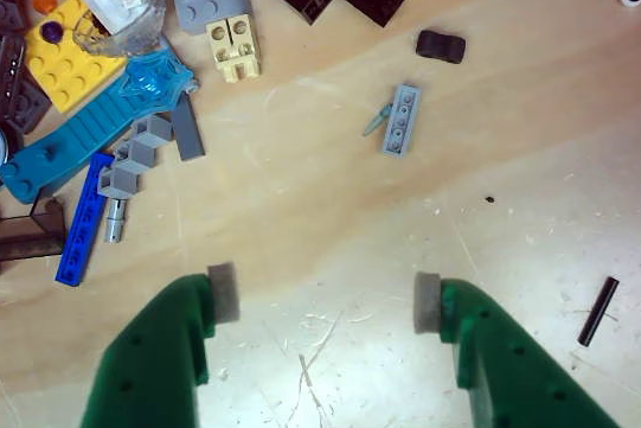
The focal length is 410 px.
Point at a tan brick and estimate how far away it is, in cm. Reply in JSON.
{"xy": [234, 48], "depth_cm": 18.2}
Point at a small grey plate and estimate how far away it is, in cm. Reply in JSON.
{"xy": [401, 120], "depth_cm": 18.4}
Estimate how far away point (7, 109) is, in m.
0.183
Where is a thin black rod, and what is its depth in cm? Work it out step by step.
Pixel: (600, 312)
Opposite edges: (581, 343), (614, 278)
Size in pixels = √((614 − 581)² + (343 − 278)²) = 73 px
Real size ≈ 3.1 cm
Distance = focal length × real size / size in pixels = 410 × 3.1 / 73 = 17.4 cm
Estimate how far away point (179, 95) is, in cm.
18.6
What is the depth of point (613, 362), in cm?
17.9
